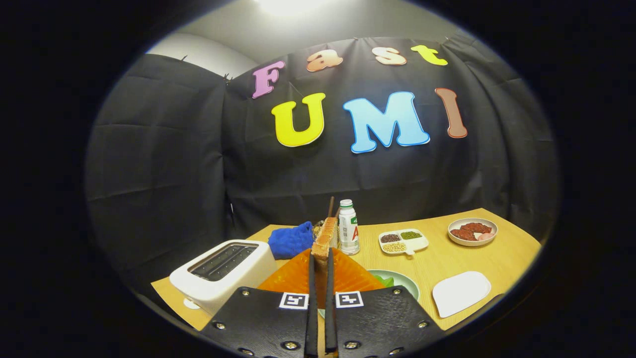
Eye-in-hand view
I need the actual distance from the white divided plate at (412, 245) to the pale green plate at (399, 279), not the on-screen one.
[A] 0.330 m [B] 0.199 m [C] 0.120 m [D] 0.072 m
B

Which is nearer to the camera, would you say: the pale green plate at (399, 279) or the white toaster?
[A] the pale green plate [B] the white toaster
B

